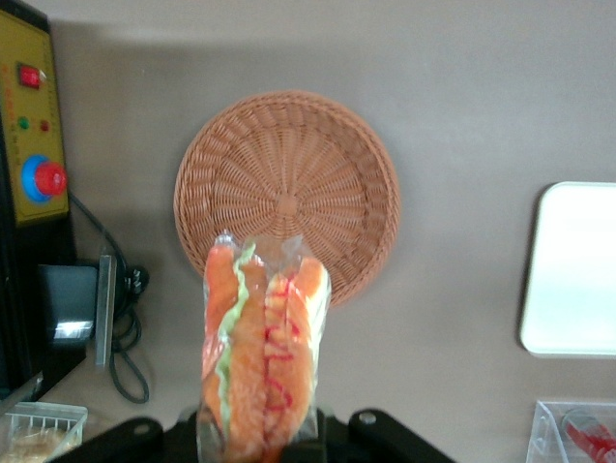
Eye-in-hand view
Question: What's the depth of the point at column 464, row 22 in this frame?
Answer: 19.4 inches

Question: Determine whether the point at column 471, row 448 is positioned at a distance of less than 10 inches from the camera.
Answer: no

Question: For the point at column 214, row 306 and the point at column 511, row 232, which is farther from the camera?
Answer: the point at column 511, row 232

Question: Tell me how far into the scene the point at column 312, row 162 sits, measured from the camera.
Answer: 20.1 inches

